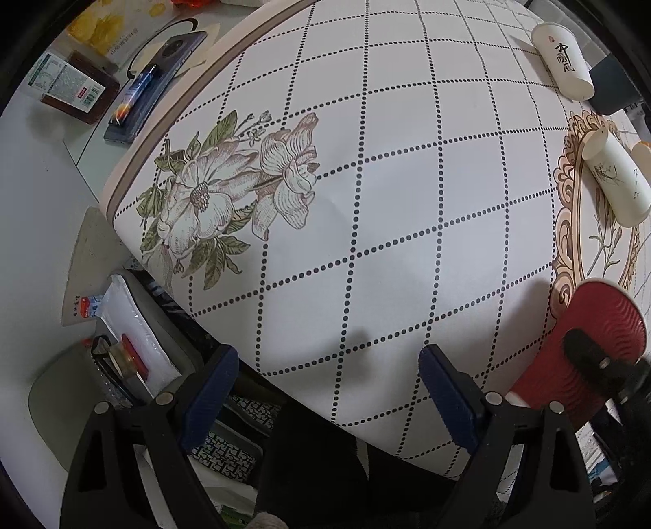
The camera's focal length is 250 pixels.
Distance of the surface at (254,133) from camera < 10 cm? No
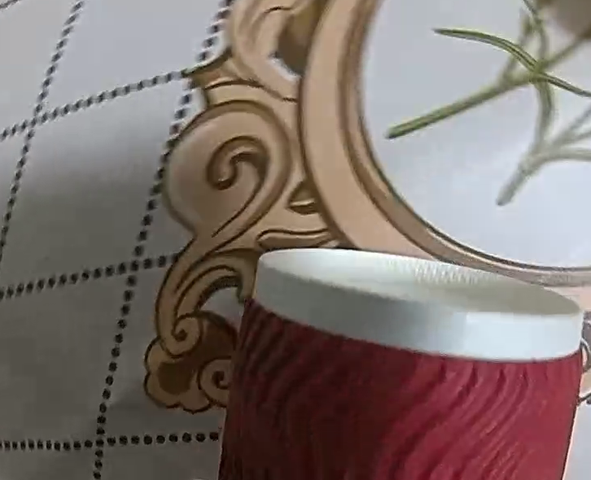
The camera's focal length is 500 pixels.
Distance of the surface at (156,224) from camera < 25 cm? Yes
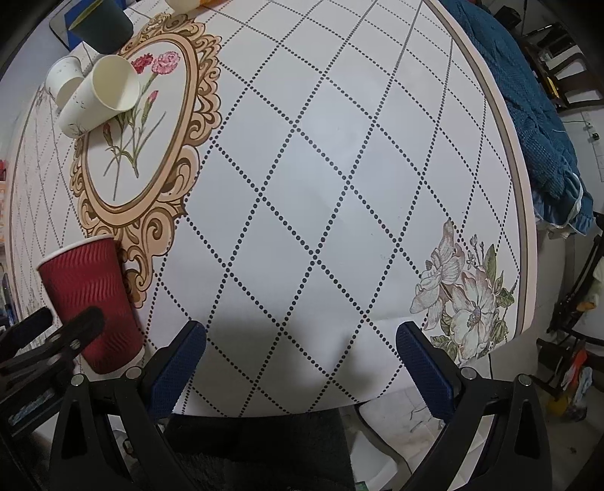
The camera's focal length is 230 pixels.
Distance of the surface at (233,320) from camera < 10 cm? No
